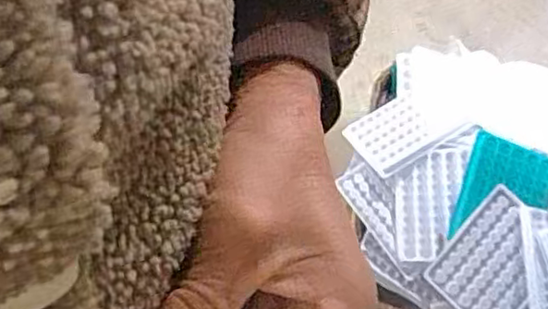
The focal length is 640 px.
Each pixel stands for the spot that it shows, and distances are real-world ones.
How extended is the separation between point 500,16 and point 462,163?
988 millimetres

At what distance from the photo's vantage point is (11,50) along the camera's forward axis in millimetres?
101

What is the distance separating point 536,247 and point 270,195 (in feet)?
1.625

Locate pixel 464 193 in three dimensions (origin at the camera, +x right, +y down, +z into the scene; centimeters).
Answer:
(19.8, 3.9, 66.2)

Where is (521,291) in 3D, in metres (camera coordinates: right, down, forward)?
(0.245, 0.134, 0.636)

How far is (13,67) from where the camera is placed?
0.332 feet

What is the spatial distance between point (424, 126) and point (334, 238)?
1.724 ft

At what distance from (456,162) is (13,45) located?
2.126ft

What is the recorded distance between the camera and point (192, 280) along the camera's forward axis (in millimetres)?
220

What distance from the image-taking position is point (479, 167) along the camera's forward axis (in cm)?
68.6

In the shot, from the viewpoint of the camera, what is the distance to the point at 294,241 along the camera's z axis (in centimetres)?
22.8

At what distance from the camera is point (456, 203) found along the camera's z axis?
673 mm

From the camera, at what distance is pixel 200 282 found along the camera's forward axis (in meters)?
0.220

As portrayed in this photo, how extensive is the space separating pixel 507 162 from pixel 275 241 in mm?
530

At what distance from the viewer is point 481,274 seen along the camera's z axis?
64.9 cm

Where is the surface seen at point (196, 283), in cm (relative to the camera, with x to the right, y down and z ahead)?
(-2.6, 4.3, 22.0)

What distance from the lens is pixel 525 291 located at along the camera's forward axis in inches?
25.00
